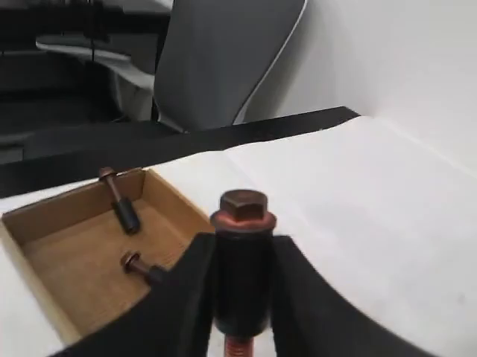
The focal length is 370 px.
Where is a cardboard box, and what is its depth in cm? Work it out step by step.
Location: (75, 276)
Edge pixels: (28, 285), (180, 194)
Span in pixels = √((180 - 28)² + (285 - 194)²) = 177 px
True span ≈ 15.6 cm
Distance from the camera = focal length · true span / span in pixels = 370 · 15.6 / 177 = 32.6 cm
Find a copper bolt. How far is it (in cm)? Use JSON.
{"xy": [242, 212], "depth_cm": 10.7}
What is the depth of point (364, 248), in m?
0.431
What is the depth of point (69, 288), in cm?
31.8
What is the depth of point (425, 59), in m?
0.669
